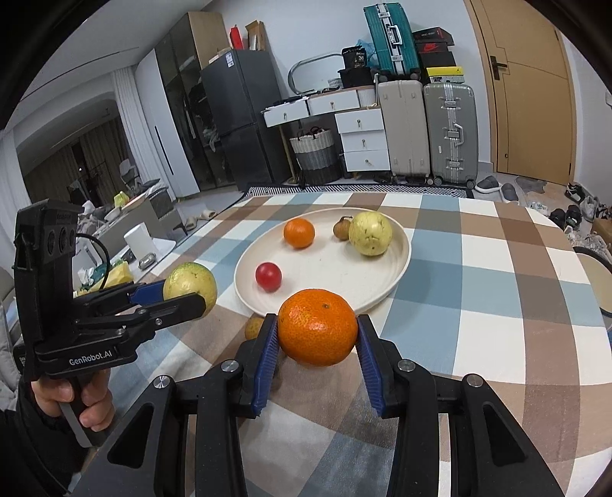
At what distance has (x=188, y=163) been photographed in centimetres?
258.6

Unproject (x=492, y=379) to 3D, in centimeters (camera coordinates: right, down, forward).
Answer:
(13.3, 8.7, 12.5)

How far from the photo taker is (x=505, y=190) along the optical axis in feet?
3.606

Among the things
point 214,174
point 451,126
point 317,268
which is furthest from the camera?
point 214,174

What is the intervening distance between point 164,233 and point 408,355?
154.6 centimetres

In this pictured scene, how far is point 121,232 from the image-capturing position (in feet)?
3.183

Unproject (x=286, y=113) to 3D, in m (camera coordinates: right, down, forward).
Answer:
(-0.255, -1.255, 1.648)

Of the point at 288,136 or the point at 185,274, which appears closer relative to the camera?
the point at 185,274

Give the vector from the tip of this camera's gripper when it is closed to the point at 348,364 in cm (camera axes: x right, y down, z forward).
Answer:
(2.4, 4.4, 4.6)

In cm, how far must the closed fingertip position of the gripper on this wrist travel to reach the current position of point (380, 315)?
9.7

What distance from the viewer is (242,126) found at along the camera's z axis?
6.016ft

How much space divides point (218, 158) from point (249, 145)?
2.088 ft

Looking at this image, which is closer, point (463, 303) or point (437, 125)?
point (463, 303)

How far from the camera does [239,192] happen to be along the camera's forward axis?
2435mm

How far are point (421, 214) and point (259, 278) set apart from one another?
0.828 ft

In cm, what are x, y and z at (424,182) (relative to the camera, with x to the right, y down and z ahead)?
(80.8, -61.7, 156.5)

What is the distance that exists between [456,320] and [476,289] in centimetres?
4.7

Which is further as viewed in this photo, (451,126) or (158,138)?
(158,138)

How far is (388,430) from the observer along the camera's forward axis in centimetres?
12.4

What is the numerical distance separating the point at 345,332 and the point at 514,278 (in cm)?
21.8

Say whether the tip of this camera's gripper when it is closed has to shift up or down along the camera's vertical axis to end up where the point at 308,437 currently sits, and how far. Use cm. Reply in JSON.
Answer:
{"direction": "down", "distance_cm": 8.5}

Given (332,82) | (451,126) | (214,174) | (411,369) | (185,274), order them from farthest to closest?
(214,174) > (332,82) > (451,126) > (185,274) > (411,369)

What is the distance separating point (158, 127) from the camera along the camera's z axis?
91.38 inches

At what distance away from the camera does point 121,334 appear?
99 millimetres

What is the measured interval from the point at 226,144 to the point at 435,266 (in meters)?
2.440

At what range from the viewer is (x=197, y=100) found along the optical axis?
6.261 feet

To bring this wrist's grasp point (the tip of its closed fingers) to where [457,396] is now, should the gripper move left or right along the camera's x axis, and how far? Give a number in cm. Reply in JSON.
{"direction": "right", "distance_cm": 5.0}
